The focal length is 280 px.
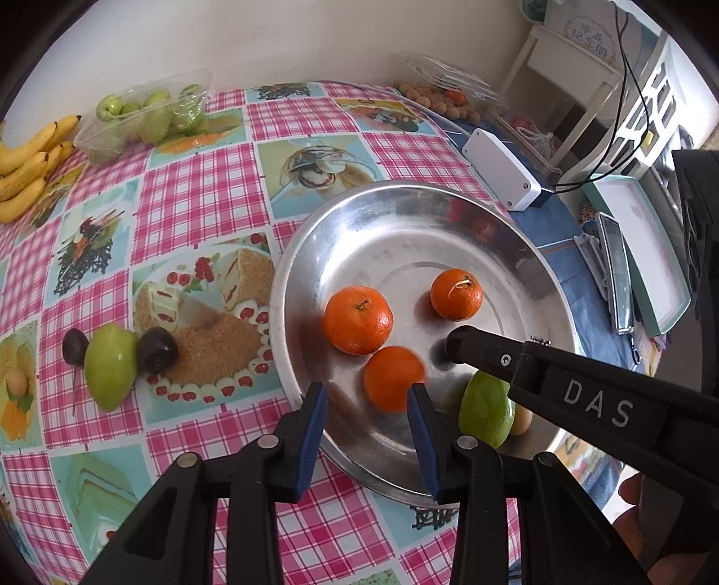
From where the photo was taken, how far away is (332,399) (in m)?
0.150

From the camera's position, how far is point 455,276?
0.566 feet

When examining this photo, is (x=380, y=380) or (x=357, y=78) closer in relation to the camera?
(x=380, y=380)

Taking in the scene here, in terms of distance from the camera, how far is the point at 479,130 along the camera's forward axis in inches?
10.50

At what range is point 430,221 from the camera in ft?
0.717

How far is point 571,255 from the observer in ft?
0.926

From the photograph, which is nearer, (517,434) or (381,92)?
(517,434)

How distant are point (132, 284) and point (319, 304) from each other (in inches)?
5.71

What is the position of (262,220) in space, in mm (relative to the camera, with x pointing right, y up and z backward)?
(-79, 74, -193)

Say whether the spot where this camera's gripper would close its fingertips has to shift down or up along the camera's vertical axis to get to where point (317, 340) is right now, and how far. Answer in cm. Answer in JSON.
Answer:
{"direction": "up", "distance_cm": 2.1}

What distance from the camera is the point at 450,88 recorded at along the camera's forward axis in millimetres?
278

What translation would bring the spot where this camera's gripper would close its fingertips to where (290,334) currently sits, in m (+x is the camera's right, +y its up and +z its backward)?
(-0.038, 0.026, -0.008)

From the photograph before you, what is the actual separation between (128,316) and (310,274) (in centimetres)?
13.7

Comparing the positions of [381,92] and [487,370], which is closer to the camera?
[487,370]

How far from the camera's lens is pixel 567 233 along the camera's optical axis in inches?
11.89

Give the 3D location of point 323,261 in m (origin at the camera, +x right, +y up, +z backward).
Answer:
(-0.027, 0.037, -0.177)

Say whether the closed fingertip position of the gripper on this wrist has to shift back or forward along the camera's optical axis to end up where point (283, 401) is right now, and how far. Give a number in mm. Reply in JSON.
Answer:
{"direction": "forward", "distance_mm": 19}

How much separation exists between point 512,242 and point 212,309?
0.242 meters

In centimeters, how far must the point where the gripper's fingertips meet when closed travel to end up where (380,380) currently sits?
1.8

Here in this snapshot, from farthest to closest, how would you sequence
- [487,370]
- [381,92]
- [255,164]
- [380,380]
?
[381,92]
[255,164]
[380,380]
[487,370]

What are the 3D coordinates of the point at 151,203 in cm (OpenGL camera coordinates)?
(-19.0, 10.2, -17.6)

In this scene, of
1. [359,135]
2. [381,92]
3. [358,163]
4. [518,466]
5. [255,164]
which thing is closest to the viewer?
[518,466]

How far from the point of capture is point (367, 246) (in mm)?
201

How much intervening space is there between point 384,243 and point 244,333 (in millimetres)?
121

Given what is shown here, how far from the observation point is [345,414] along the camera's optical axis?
148mm

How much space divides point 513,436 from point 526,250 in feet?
0.507

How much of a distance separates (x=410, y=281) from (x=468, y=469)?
152 millimetres
